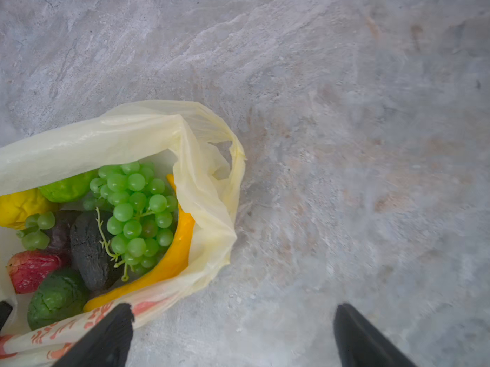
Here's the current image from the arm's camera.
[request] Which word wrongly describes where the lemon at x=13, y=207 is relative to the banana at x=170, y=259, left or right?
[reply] Right
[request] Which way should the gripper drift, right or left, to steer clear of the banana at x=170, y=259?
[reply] Right
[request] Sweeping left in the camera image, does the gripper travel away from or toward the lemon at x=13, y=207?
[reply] Toward
